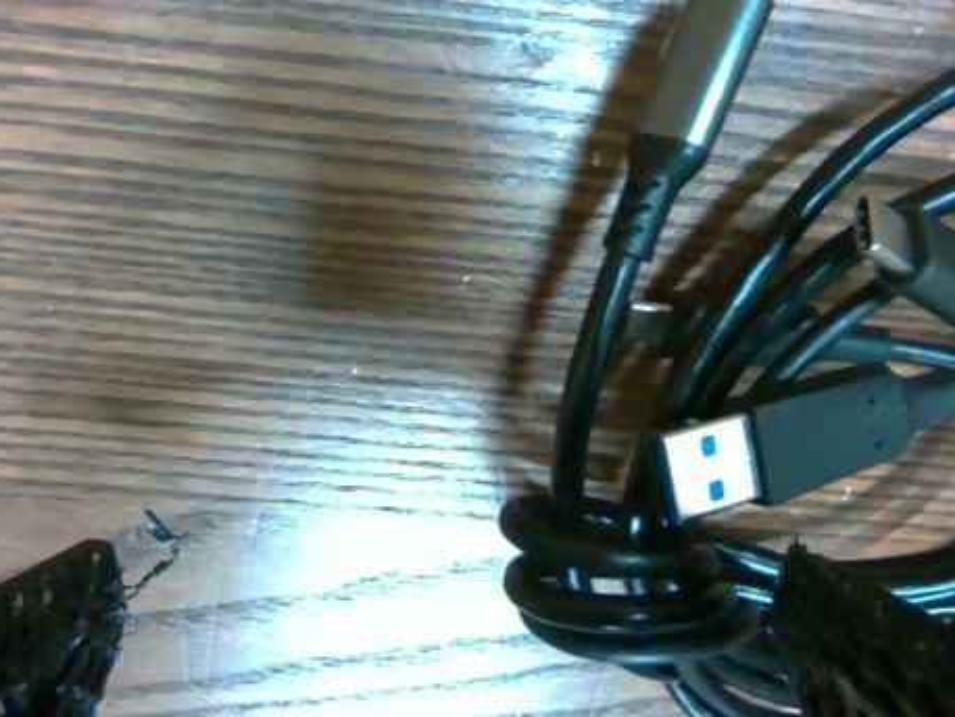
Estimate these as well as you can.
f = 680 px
What is the depth value of the coil?
10 cm
What's the z-distance of the blue USB-A plug from the camera?
9 cm
